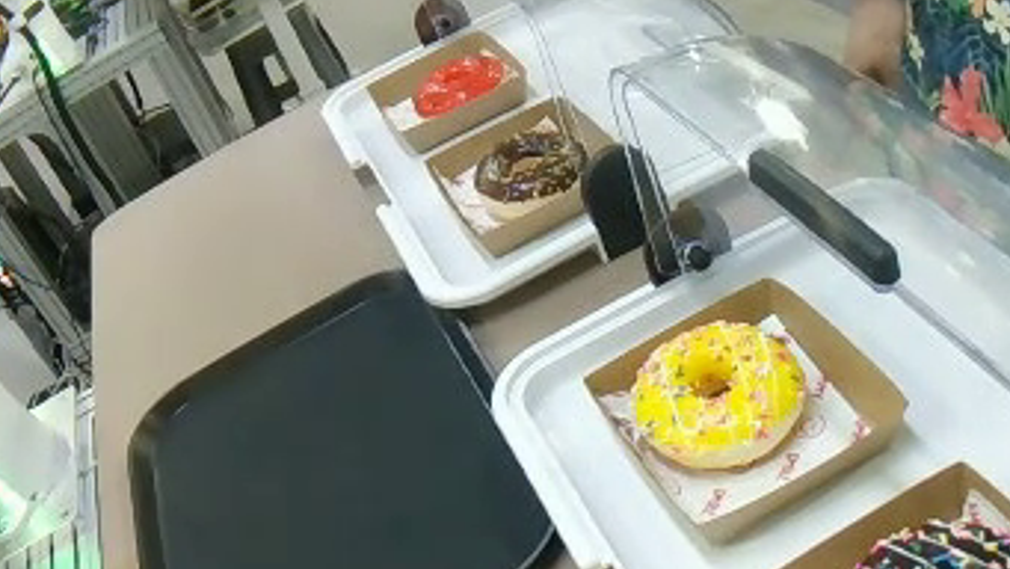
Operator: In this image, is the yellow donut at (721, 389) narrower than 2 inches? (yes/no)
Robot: No.
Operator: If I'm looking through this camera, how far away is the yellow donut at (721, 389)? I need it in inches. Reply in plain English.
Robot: Approximately 23.0 inches.
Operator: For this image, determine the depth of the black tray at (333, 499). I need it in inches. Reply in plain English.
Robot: Maybe 25.7 inches.
